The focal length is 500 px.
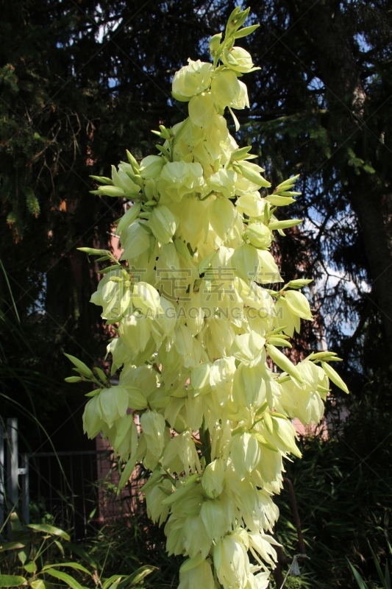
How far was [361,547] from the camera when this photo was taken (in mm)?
2623

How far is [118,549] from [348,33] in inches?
135

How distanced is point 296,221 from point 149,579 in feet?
6.48

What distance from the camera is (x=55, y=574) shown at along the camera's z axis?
159 centimetres

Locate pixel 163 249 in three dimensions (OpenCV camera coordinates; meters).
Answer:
(-0.06, -0.08, 0.88)

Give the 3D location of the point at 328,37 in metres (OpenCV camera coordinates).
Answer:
(0.86, -1.67, 3.23)

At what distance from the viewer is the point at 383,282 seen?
9.84 ft

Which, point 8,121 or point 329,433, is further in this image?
point 329,433

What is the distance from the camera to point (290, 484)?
1.13 meters

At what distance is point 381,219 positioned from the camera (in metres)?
3.06

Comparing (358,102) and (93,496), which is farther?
(93,496)

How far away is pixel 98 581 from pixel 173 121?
87.2 inches

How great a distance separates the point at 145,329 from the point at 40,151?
2.00m

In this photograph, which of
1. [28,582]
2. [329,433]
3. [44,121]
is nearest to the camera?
[28,582]

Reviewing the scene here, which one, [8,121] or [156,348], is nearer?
[156,348]

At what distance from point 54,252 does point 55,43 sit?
3.76 feet

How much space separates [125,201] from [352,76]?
165cm

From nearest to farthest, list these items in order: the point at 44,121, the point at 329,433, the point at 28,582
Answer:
the point at 28,582 < the point at 44,121 < the point at 329,433

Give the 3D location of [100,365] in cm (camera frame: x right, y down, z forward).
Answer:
(-58, 43, 301)

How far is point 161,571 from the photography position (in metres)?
2.33

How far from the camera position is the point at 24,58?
249cm

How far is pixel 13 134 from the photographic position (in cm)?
241

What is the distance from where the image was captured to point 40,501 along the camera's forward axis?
2.68 meters
